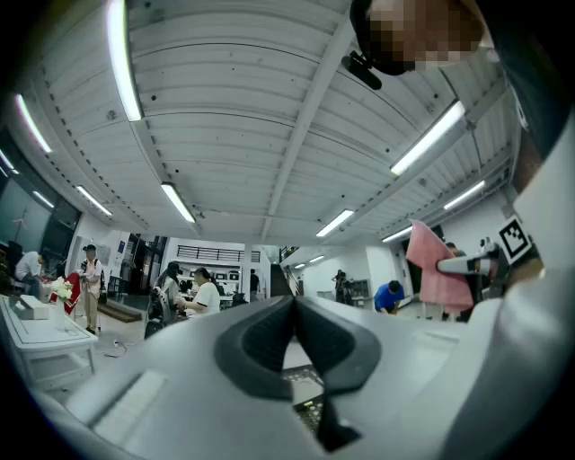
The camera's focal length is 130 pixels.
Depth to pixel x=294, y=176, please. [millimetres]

It's about 2077 mm away.

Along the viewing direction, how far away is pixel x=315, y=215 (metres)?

3.258 m, roughly.

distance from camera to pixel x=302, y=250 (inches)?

I'd estimate 216.1 in.

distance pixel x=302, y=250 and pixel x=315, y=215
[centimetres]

I'd say 254.5 cm.

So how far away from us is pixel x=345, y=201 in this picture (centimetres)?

Roughly 278.1 cm.

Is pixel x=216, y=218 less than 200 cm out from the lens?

Nope.

